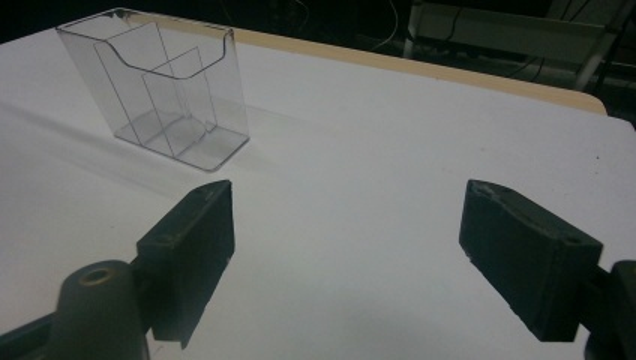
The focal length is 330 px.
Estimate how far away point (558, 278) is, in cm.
6.5
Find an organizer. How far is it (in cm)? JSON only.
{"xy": [153, 78], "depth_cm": 22.8}
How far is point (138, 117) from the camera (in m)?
0.27
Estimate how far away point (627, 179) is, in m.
0.28
